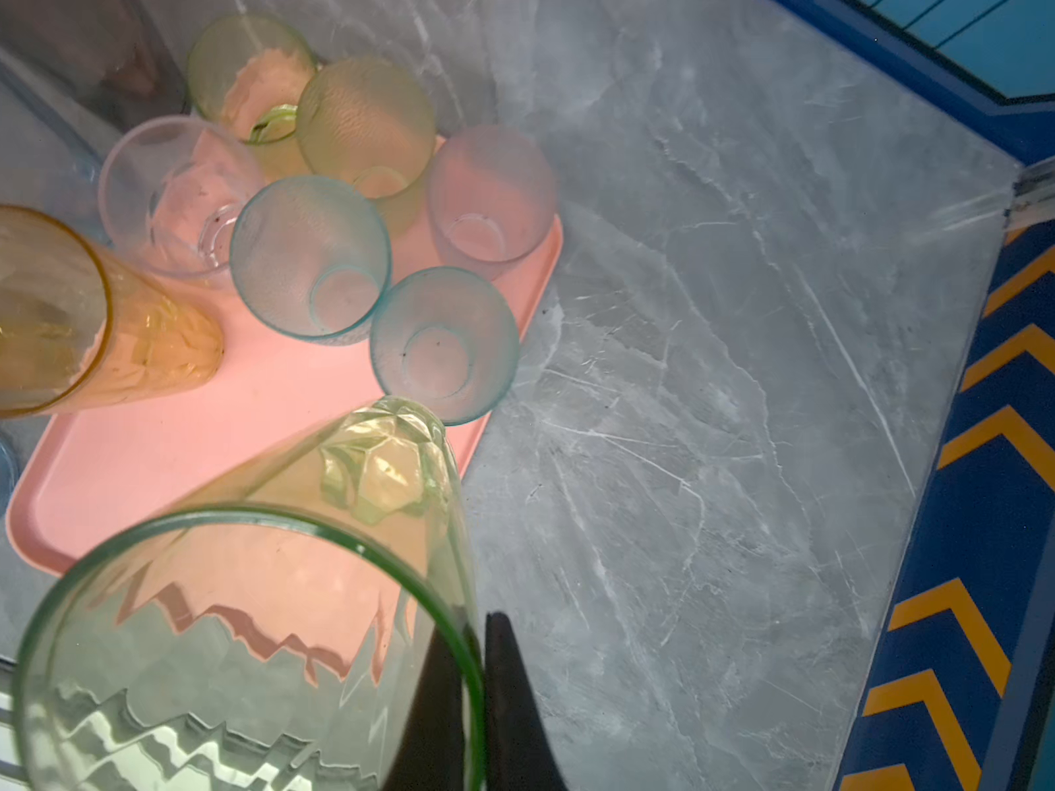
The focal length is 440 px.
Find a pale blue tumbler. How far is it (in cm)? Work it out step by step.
Location: (442, 325)
Edge pixels: (379, 305), (513, 377)
Apparent span = sqrt((513 - 379)^2 + (377 - 305)^2) = 152 px
Actual span: about 7.9 cm
Distance = focal length * actual span / apparent span = 440 * 7.9 / 152 = 22.9 cm
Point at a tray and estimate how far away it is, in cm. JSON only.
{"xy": [117, 463], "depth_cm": 31.6}
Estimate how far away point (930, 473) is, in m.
0.419
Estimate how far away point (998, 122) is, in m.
0.442
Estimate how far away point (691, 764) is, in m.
0.373
